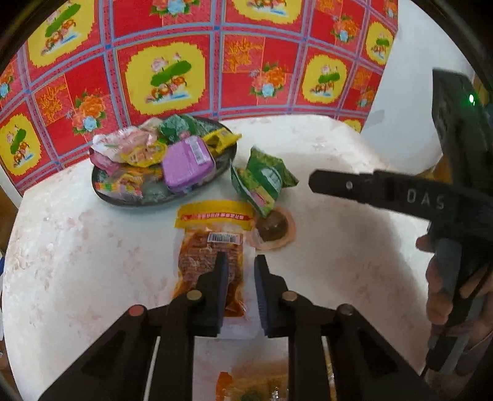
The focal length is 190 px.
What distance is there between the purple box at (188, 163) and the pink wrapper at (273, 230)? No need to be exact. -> They're about 9 cm apart.
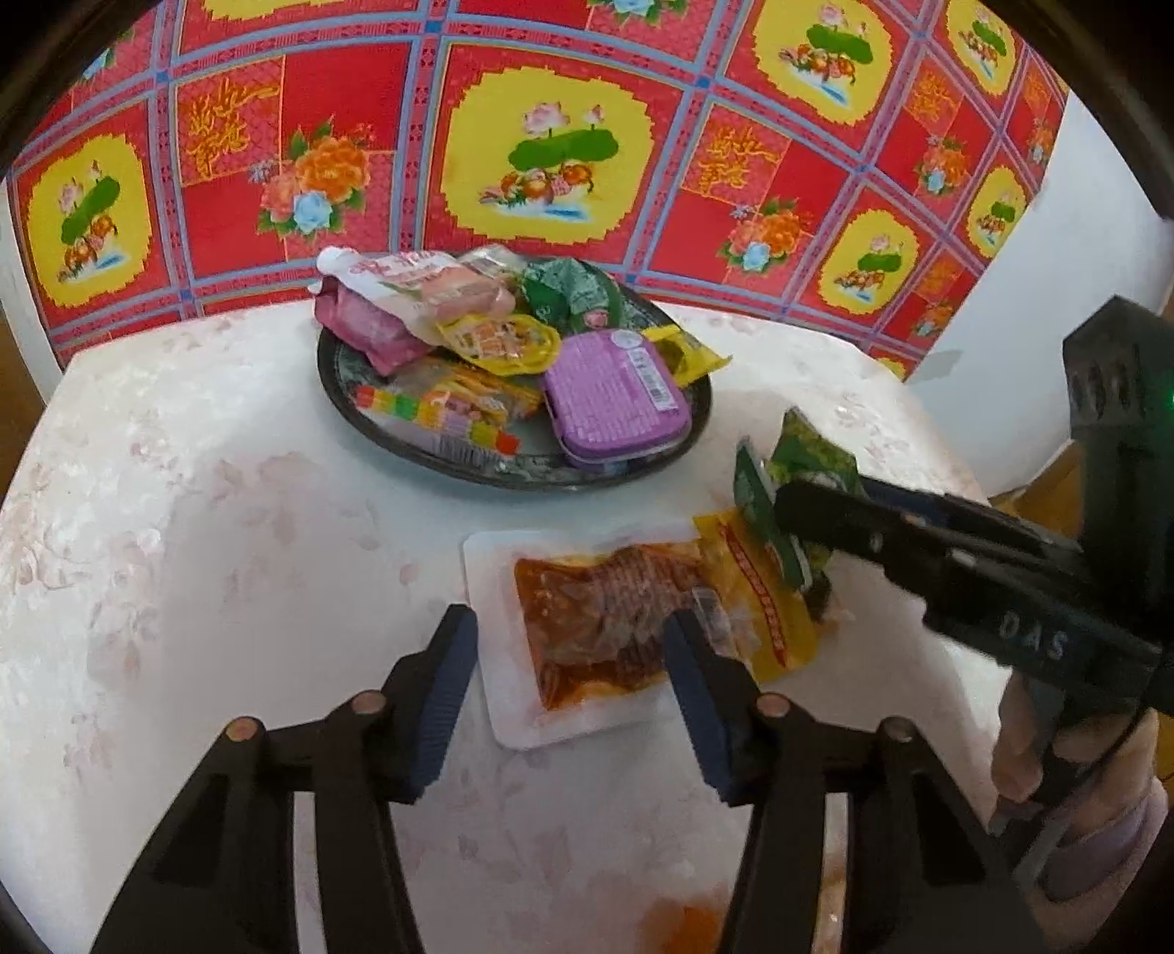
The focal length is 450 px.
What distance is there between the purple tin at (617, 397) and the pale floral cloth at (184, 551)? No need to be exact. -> They're about 16 cm apart.
